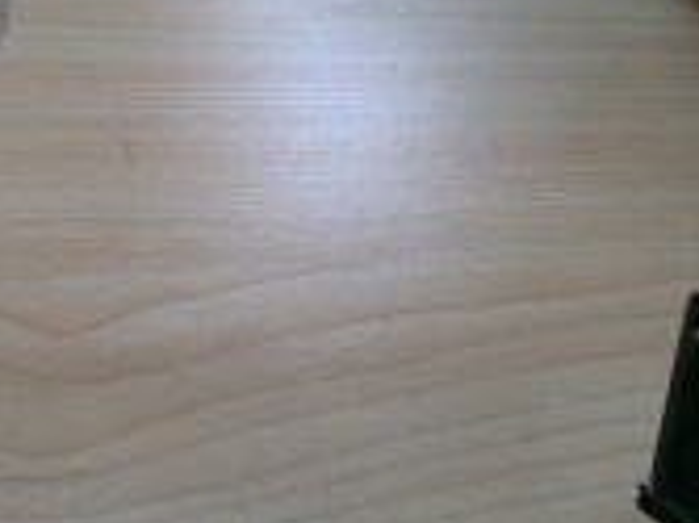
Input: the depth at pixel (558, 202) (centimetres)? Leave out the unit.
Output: 19.5
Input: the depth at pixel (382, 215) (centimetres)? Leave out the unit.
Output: 18.3
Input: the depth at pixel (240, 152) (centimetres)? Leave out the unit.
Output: 18.9
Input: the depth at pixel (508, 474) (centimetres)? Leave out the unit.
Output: 14.2
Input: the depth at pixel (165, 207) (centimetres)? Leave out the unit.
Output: 17.3
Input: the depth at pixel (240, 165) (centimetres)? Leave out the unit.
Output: 18.6
